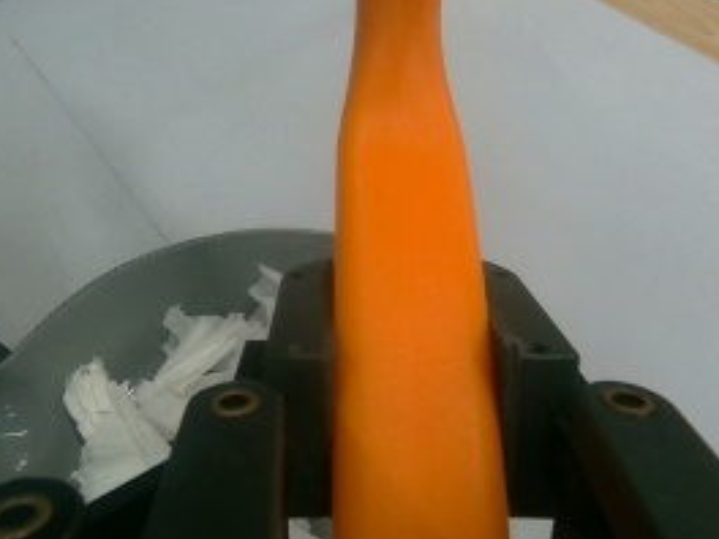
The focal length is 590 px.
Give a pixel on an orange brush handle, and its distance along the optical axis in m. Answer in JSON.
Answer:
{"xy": [407, 303], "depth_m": 0.089}

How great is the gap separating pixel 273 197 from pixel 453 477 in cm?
21.2

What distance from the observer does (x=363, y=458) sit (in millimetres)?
77

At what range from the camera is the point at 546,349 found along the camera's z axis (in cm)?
7.9

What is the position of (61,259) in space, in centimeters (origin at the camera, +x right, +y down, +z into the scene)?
(-12.8, -0.4, 24.9)

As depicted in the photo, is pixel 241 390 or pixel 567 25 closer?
pixel 241 390

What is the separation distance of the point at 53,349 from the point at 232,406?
0.463ft

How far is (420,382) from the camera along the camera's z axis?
8.2 centimetres

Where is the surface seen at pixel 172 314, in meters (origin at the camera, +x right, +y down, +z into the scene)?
(-0.067, 0.016, 0.209)

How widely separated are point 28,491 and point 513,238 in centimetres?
22.7

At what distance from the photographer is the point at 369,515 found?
0.073m

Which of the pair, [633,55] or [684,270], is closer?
[684,270]

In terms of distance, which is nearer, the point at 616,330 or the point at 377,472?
the point at 377,472

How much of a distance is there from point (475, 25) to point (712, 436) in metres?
0.253

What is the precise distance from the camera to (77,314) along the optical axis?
190 mm

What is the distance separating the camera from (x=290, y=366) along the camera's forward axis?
0.251 feet

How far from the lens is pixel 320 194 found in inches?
10.73

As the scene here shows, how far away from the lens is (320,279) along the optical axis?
0.102m
